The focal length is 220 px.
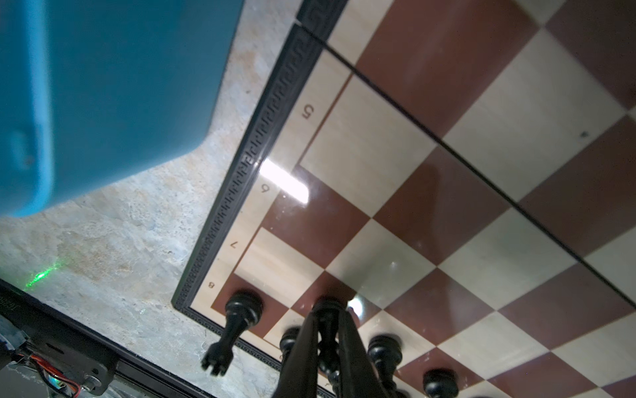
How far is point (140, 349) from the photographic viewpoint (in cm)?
18.4

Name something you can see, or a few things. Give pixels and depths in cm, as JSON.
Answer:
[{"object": "black rook", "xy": [241, 309], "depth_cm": 10.4}, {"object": "board", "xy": [448, 179], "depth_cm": 7.1}, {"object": "black chessman", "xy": [330, 308], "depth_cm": 9.8}]

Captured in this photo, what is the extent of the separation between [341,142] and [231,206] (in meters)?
0.05

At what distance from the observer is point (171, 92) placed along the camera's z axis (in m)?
0.07

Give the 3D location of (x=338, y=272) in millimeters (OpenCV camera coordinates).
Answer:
(5, 30, 94)

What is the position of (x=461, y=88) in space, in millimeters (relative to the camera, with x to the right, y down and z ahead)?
(36, -27, 60)

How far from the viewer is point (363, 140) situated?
0.230 feet

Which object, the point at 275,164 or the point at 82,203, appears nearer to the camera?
the point at 275,164

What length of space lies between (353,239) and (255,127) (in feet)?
0.17

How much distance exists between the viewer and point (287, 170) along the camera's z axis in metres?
0.08

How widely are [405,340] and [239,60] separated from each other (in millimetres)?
130

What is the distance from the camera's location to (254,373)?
17.0 centimetres

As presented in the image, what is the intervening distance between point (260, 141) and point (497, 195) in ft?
0.26

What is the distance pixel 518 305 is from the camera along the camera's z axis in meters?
0.09

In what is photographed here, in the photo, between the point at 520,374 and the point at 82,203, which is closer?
the point at 520,374

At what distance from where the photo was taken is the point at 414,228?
3.14 inches

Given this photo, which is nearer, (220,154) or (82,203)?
(220,154)

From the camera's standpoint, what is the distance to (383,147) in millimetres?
70
